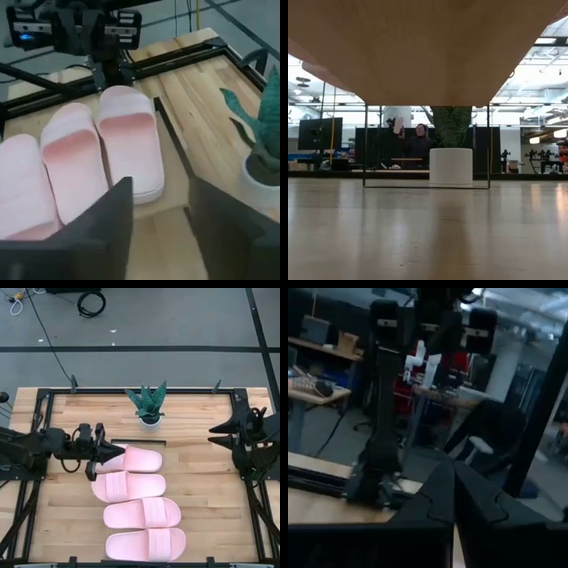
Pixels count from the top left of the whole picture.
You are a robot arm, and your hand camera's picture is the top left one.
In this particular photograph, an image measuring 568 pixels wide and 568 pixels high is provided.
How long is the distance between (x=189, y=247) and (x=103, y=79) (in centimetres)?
54.7

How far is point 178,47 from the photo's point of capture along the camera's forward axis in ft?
2.923

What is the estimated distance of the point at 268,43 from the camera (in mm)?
2328

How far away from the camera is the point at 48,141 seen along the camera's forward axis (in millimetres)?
397

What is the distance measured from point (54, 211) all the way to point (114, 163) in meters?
0.111

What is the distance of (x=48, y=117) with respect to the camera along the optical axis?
762 millimetres

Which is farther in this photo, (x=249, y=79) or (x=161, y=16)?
(x=161, y=16)

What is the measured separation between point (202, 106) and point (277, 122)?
0.302m

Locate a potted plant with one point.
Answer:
(274, 133)

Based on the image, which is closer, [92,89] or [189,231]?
[189,231]

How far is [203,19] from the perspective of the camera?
2811 millimetres

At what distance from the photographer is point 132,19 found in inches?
14.60

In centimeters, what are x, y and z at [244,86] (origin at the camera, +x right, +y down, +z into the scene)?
(29.4, -15.1, 71.4)

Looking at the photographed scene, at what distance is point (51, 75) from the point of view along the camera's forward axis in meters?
0.910

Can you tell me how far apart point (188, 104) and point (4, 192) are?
0.511 meters

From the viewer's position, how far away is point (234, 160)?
1.853 feet

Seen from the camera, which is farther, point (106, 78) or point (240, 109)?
point (106, 78)

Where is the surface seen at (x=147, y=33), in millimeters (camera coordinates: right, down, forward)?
(79, -1136, 2709)
